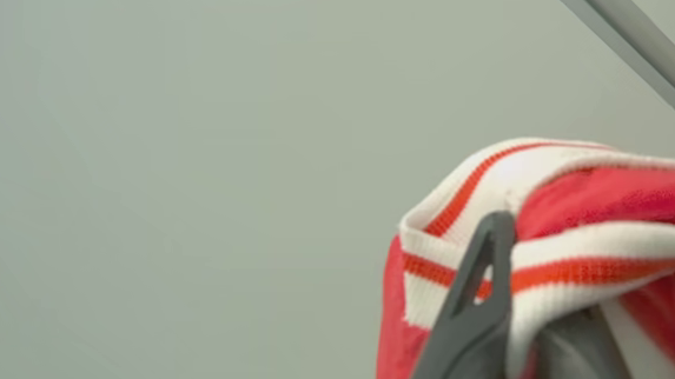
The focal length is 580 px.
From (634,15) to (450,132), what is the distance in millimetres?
338

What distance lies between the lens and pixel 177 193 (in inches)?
19.24

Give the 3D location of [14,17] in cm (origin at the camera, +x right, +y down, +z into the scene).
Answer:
(-22.9, -12.6, 49.0)

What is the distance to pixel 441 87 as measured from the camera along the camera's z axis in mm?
561

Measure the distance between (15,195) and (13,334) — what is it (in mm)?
95

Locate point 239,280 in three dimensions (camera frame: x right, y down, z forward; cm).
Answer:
(-7.3, 7.2, 48.6)

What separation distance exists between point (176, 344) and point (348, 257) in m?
0.14

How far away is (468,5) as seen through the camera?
58.7 cm

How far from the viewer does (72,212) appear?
47.0 cm

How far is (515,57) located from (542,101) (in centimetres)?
5.6

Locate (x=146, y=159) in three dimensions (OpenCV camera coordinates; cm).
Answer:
(-13.9, -2.3, 48.9)

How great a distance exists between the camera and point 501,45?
1.923 feet

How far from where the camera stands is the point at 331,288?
499mm

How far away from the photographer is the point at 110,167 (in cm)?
48.2

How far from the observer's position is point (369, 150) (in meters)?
0.53

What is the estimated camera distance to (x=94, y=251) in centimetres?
46.8
